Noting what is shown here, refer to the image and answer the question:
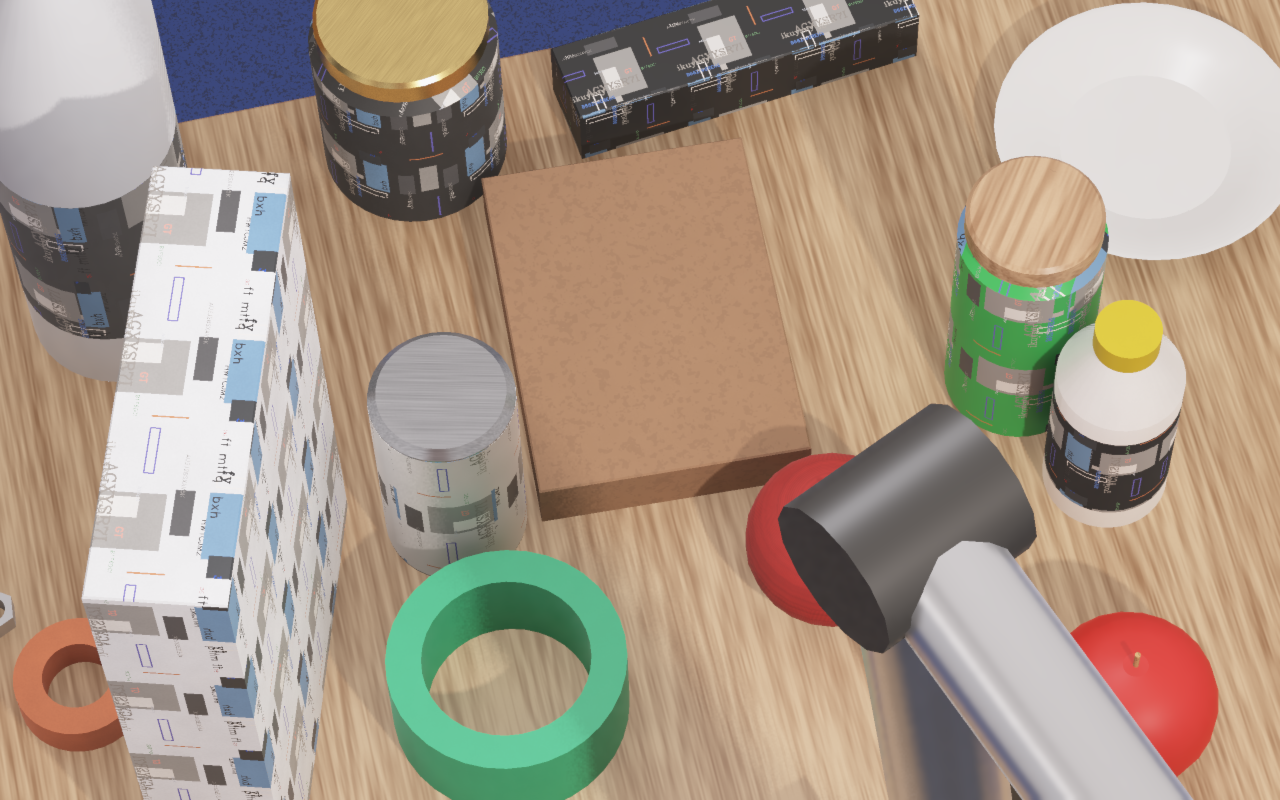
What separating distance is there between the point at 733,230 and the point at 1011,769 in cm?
69.9

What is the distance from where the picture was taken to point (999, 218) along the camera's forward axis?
1.78 metres

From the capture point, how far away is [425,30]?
187.8 centimetres

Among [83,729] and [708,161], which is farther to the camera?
[708,161]

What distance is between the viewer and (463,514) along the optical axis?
71.25 inches

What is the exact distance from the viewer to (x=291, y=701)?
1736 mm

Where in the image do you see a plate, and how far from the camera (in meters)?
[1152, 123], 1.981 meters

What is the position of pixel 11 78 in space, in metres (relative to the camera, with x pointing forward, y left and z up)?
(1.716, 0.267, 0.137)

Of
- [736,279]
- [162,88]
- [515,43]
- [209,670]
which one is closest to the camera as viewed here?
[209,670]

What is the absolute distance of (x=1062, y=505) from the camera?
187.6cm

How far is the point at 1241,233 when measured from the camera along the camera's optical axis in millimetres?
1931

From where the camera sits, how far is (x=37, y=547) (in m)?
1.88

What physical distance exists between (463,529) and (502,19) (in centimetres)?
127.6

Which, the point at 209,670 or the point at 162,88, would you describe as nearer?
the point at 209,670

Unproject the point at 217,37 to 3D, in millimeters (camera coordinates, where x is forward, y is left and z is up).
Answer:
(3047, 319, 274)

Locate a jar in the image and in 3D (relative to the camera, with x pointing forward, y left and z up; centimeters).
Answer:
(1022, 289), at (178.5, -16.9, 4.9)

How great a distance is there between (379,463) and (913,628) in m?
0.57

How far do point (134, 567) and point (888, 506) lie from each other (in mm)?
398

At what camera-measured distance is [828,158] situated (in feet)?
6.49
